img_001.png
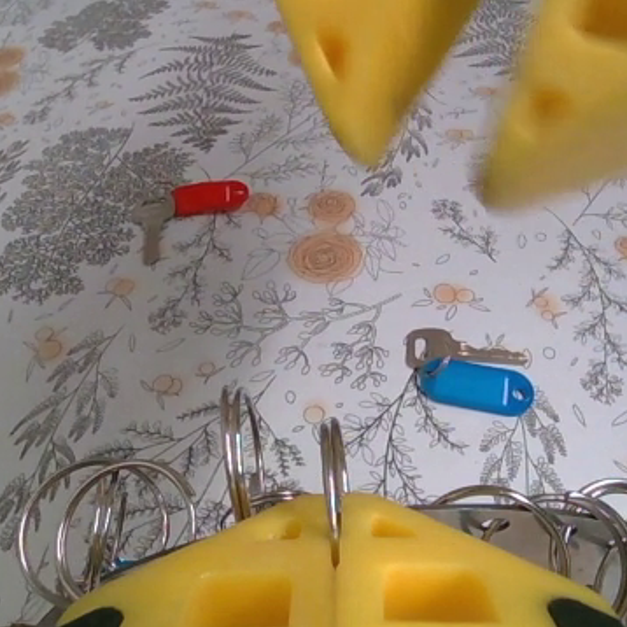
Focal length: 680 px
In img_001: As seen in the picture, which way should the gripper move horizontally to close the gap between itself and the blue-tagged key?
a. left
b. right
b
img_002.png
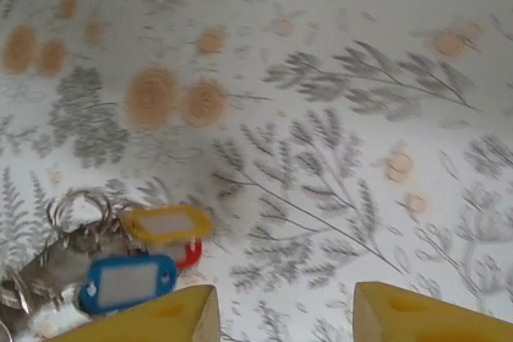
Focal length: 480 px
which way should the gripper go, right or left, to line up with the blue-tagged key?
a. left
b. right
a
